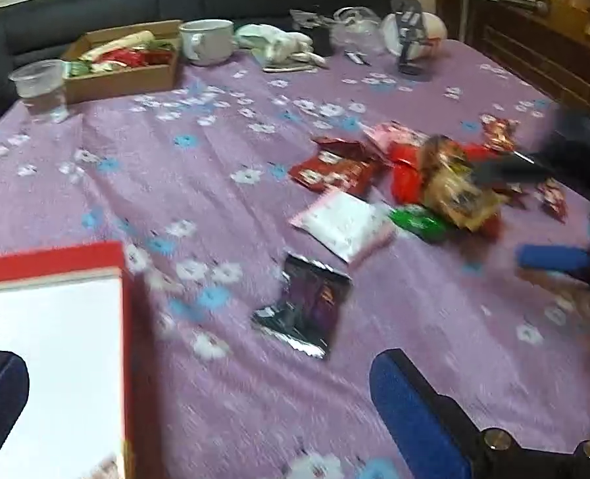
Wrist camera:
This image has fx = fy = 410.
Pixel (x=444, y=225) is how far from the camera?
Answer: Pixel (x=444, y=225) sits about 29.1 centimetres away.
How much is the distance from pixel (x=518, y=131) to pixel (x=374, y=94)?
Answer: Around 20.1 centimetres, point to point.
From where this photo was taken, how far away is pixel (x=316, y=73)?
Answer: 55.2 centimetres, roughly.
